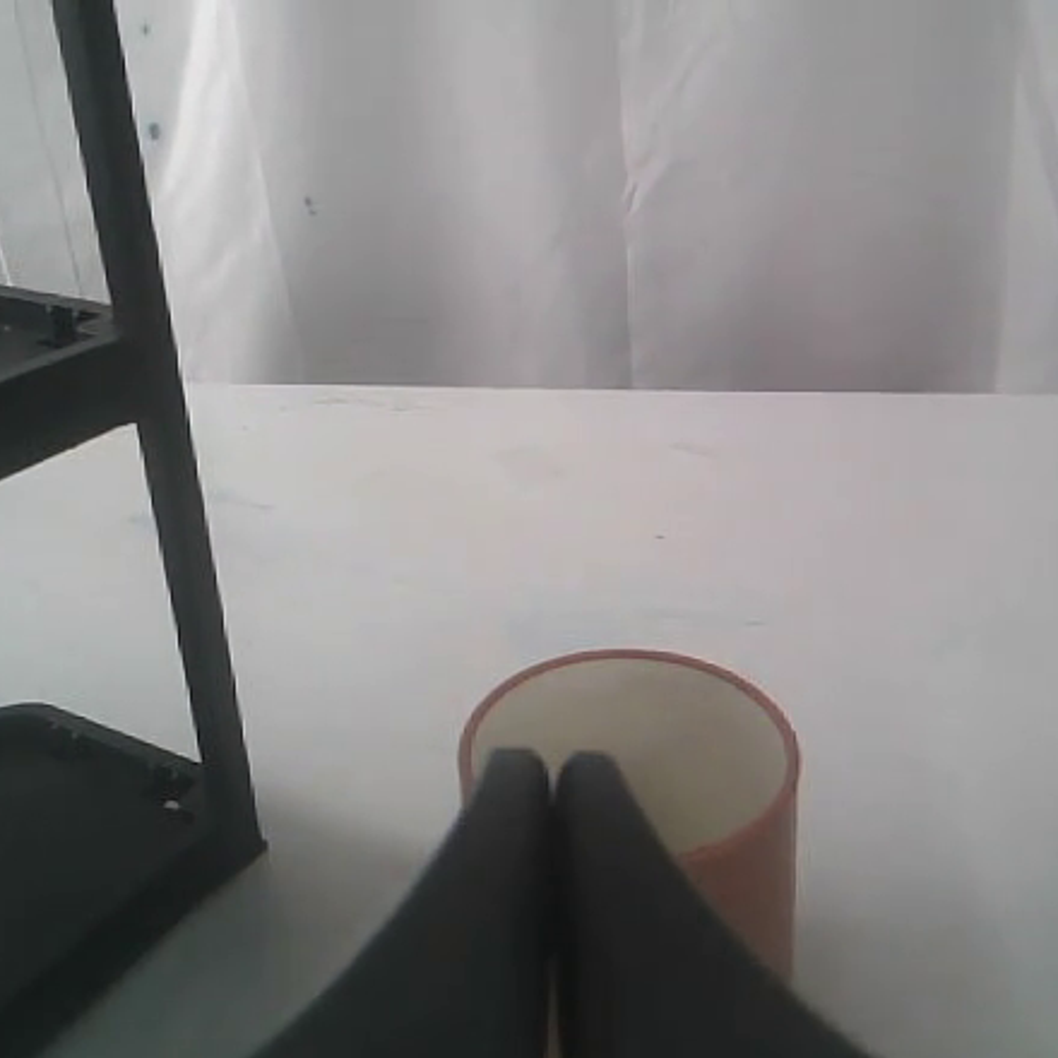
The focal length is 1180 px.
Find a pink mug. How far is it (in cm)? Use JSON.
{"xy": [700, 770], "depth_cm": 32.6}
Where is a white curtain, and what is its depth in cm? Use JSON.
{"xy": [688, 195], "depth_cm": 76.7}
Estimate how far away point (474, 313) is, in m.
0.831
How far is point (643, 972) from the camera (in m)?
0.078
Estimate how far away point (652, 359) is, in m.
0.829
